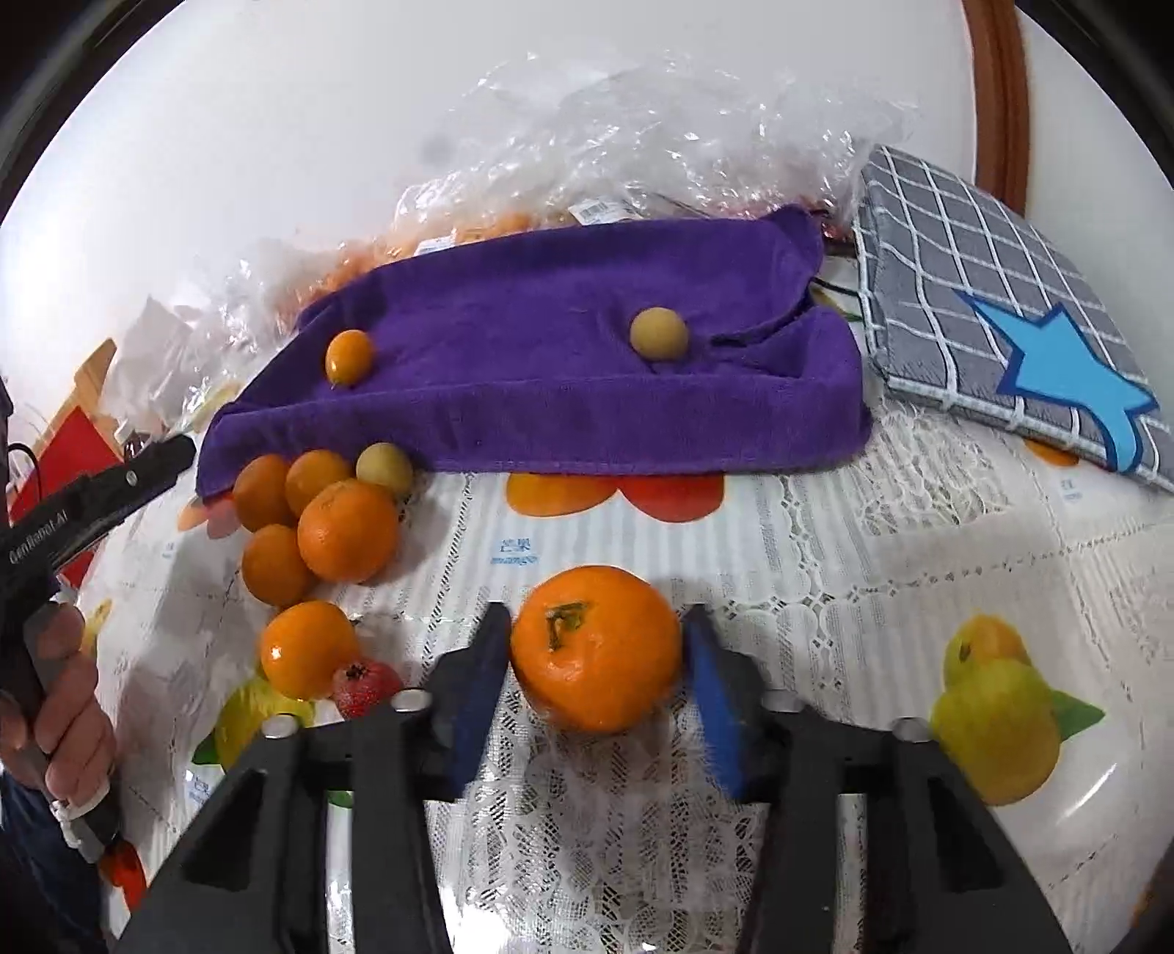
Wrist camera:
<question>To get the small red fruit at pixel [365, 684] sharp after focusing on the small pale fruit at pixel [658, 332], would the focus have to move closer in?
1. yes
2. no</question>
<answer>1</answer>
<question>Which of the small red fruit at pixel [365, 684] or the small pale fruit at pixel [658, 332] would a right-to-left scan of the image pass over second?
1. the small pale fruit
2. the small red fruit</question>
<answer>2</answer>
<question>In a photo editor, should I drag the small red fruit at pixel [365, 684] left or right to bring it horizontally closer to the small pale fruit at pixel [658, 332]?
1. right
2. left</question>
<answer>1</answer>
